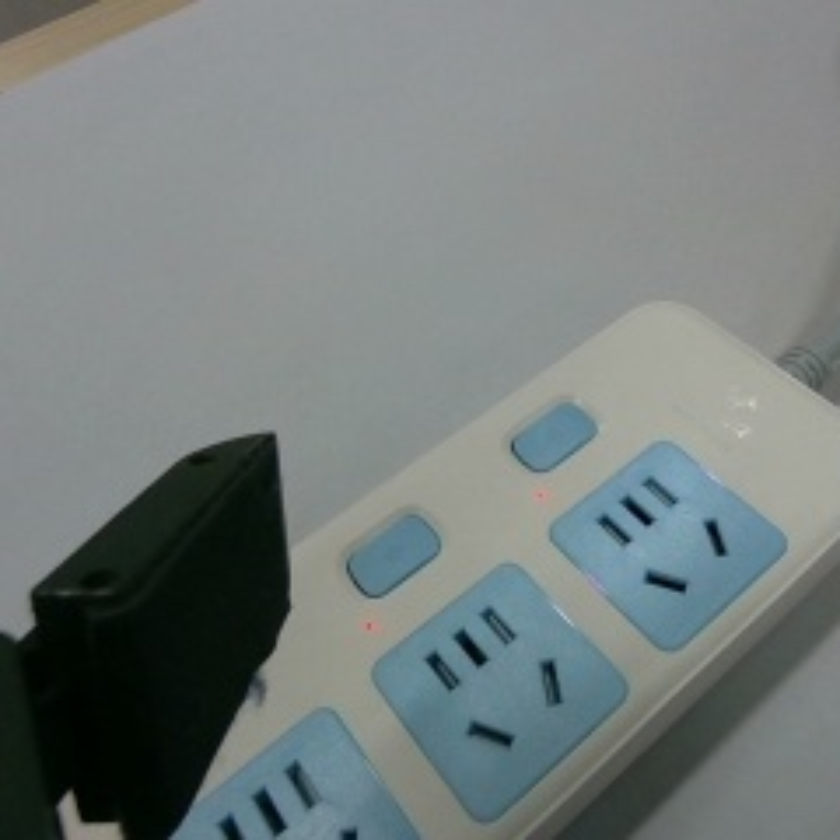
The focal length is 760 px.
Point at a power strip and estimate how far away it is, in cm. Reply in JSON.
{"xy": [544, 586], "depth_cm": 14.7}
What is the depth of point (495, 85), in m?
0.302
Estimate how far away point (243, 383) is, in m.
0.219
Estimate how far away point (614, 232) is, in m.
0.246
